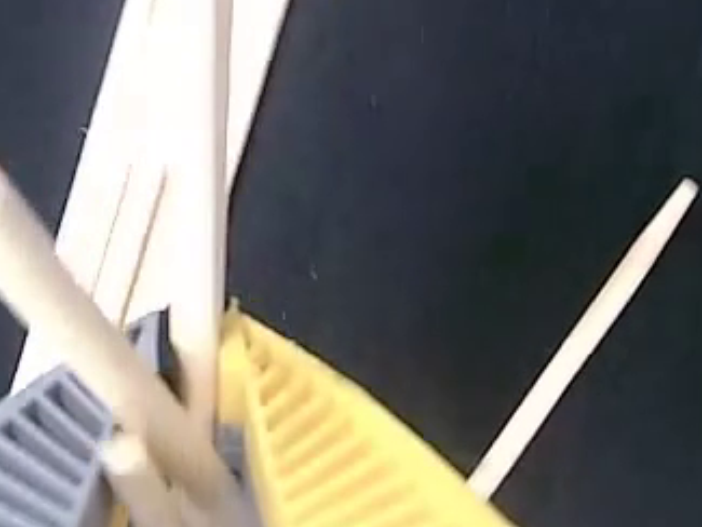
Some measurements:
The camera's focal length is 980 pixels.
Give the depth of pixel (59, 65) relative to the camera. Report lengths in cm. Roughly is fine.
21 cm
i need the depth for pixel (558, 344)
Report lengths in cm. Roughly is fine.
21 cm
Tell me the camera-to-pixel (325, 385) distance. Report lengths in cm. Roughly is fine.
12 cm
